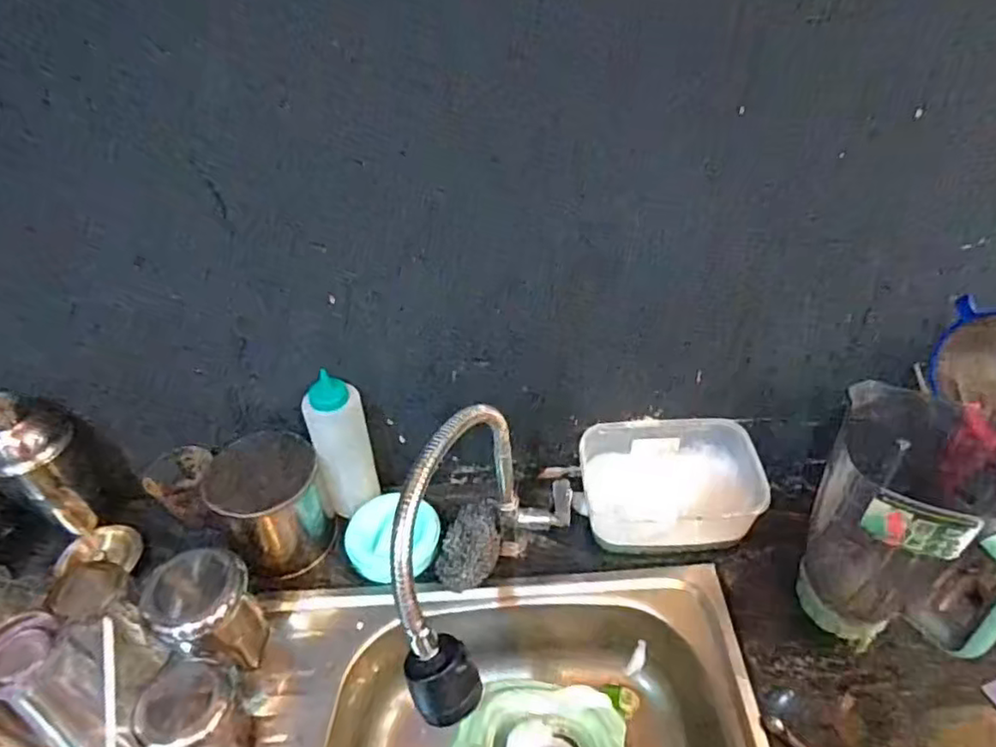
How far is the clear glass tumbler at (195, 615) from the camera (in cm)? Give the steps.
Edges: (137, 608), (261, 608)
Physical size ≈ 11.8 cm
Size in the image = 261 − 137 = 124 px
Focal length ≈ 650 px
Depth = focal length × physical size ÷ size in the image = 650 × 11.8 ÷ 124 = 61.9 cm
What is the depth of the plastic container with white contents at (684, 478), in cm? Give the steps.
Edges: (582, 486), (770, 486)
Physical size ≈ 21.9 cm
Size in the image = 770 − 582 = 188 px
Depth = focal length × physical size ÷ size in the image = 650 × 21.9 ÷ 188 = 75.7 cm
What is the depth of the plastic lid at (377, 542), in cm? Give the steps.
Edges: (343, 538), (440, 538)
Physical size ≈ 10.9 cm
Size in the image = 440 − 343 = 97 px
Depth = focal length × physical size ÷ size in the image = 650 × 10.9 ÷ 97 = 73.0 cm
